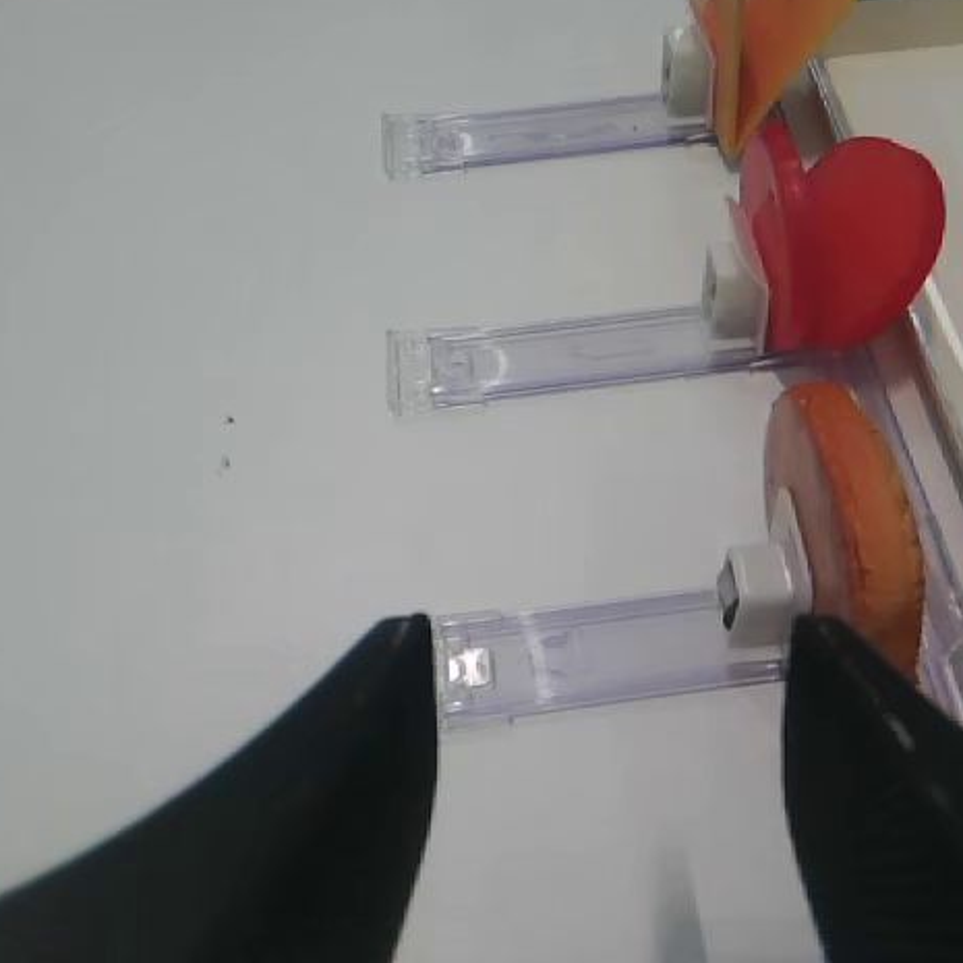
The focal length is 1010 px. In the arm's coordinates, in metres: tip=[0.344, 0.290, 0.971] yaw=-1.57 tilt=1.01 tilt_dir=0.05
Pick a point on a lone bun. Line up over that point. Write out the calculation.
Lone bun: at (843, 522)
Where the gripper would land: (657, 949)
Offset right in the image ≈ 0.053 m
Offset up in the image ≈ 0.079 m
Image right, in the arm's axes = (cos(yaw), sin(yaw)) = (cos(-1.57), sin(-1.57)) = (0.001, -1.000)
Image up, in the arm's axes = (-sin(yaw), cos(yaw)) = (1.000, 0.001)
Move = offset right × image right + offset up × image up = 0.053 × (0.001, -1.000) + 0.079 × (1.000, 0.001) = (0.079, -0.053) m
New position = tip + move = (0.344, 0.290) + (0.079, -0.053) = (0.423, 0.237) m
Length of the move = √(0.079² + (-0.053)²) = 0.095 m
Lined up to begin with (within 0.02 m)? 0.095 ≥ 0.02, so no
